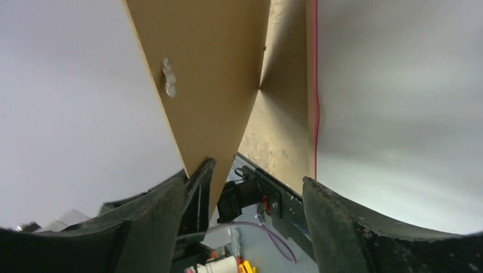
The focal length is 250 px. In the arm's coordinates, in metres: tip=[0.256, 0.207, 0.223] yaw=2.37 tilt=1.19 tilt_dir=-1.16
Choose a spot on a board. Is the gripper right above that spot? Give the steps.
Board: at (222, 51)
Spot straight below the gripper: (449, 129)
Offset right in the image ≈ -0.148 m
Offset up in the image ≈ 0.059 m
Image right, in the arm's axes = (cos(yaw), sin(yaw)) = (cos(2.37), sin(2.37)) = (-0.717, 0.697)
Image up, in the arm's axes = (-sin(yaw), cos(yaw)) = (-0.697, -0.717)
Move = offset right · image right + offset up · image up = -0.148 · (-0.717, 0.697) + 0.059 · (-0.697, -0.717) = (0.065, -0.145) m
Target = tip + move = (0.256, 0.207) + (0.065, -0.145) = (0.321, 0.062) m
Distance to move = √(0.065² + (-0.145)²) = 0.159 m
Lined up (within 0.02 m)? 0.159 ≥ 0.02, so no
